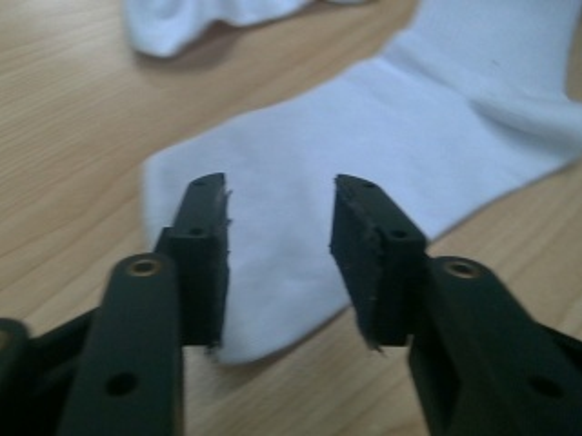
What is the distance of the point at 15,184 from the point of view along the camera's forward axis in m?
0.144

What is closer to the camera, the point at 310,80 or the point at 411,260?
the point at 411,260

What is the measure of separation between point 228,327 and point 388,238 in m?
0.067

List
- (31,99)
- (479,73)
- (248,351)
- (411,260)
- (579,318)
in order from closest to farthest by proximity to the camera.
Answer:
(411,260) → (248,351) → (579,318) → (31,99) → (479,73)

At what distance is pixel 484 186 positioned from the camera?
16.0cm

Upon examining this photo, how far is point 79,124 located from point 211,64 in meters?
0.065

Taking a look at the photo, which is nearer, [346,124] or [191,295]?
[191,295]

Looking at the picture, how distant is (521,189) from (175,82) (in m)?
0.151

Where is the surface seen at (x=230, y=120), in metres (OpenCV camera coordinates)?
(-0.026, -0.041, 0.164)

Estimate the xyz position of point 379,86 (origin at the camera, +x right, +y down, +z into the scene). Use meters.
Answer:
(0.039, -0.059, 0.180)

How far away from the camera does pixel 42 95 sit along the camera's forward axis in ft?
0.538

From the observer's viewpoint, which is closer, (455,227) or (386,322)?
(386,322)

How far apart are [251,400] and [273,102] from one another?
119mm

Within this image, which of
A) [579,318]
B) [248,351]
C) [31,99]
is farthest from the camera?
[31,99]

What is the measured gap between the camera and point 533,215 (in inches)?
6.23

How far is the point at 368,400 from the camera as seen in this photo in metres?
0.123

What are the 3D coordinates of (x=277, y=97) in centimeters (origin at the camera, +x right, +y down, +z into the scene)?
(-0.6, -5.3, 17.3)

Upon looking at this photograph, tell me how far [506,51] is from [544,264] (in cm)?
10.2

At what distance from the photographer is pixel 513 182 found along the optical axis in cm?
16.2

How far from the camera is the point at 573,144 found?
0.554ft

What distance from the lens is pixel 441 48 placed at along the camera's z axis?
0.619 feet

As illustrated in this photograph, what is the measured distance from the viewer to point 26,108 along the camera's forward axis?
0.160 m
